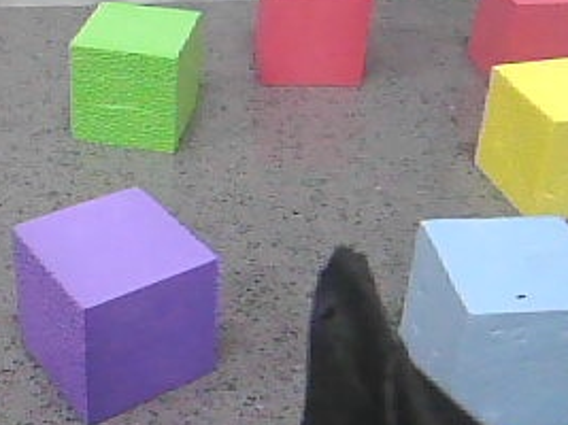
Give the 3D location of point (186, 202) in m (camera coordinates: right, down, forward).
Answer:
(-0.050, -0.005, 0.534)

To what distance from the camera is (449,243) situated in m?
0.420

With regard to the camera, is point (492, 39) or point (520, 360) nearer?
point (520, 360)

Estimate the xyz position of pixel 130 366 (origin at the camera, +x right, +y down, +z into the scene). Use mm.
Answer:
(-59, 59, 399)

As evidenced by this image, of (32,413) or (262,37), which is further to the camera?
(262,37)

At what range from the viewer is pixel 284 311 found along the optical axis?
469 millimetres

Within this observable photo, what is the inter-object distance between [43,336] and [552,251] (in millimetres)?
200

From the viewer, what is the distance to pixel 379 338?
0.108 m

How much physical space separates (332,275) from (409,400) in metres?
0.027

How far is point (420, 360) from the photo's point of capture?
43.9 centimetres

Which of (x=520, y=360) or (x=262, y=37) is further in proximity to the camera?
(x=262, y=37)

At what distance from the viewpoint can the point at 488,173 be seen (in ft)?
1.884

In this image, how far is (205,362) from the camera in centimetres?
42.7

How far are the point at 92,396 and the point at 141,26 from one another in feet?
0.805

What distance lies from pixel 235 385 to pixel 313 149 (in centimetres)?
19.3

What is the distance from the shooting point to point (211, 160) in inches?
22.46

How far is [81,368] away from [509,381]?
6.25 inches

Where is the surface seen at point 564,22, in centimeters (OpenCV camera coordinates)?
(16.2, -11.1, 63.2)

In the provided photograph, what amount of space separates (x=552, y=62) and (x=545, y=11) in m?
0.081

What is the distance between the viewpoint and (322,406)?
121 mm

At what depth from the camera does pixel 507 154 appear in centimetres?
55.2
